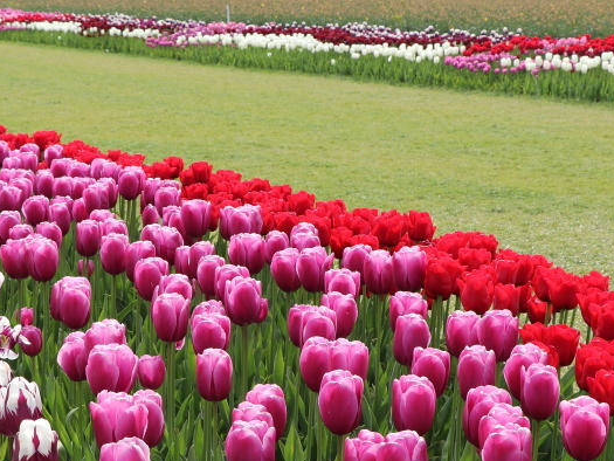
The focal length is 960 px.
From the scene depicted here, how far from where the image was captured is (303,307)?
10.7 ft

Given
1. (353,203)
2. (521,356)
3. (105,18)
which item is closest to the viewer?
(521,356)

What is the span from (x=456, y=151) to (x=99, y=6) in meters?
60.1

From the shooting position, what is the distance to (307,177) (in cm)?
1093

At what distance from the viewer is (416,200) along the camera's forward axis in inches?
386

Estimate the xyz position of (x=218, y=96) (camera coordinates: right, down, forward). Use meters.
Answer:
(-1.74, -2.62, 18.68)

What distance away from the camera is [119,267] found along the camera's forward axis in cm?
429

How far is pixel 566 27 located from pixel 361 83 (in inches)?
805

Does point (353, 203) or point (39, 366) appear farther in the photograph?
point (353, 203)

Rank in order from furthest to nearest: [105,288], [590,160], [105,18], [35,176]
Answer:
[105,18], [590,160], [35,176], [105,288]

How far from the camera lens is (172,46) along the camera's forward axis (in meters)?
29.6

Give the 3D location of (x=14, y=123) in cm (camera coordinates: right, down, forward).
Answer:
(-460, -168, 1494)

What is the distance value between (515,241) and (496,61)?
13.1m

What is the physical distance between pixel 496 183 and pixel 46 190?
241 inches

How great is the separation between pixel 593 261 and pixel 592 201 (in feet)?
7.44

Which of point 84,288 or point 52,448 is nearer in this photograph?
point 52,448

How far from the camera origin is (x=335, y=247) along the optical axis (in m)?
4.65

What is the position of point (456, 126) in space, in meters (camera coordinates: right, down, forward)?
(2.33, -1.62, 15.03)

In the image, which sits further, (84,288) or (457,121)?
(457,121)

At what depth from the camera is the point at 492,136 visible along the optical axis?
14.1 meters

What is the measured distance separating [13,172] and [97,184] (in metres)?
0.76

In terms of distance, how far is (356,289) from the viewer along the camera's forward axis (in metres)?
3.64

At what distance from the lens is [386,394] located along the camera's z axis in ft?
12.0
